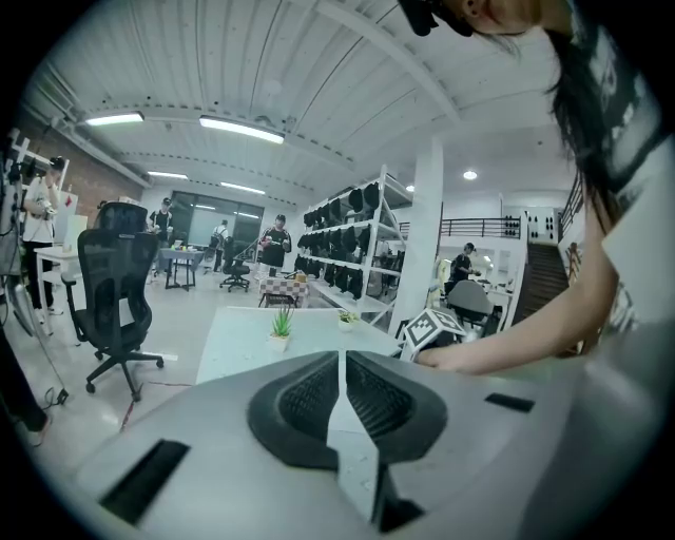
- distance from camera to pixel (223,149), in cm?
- Roughly 243.1 centimetres.
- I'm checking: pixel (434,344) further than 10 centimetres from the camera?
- Yes
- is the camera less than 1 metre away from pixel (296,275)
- No
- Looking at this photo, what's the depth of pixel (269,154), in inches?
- 106.6 inches.
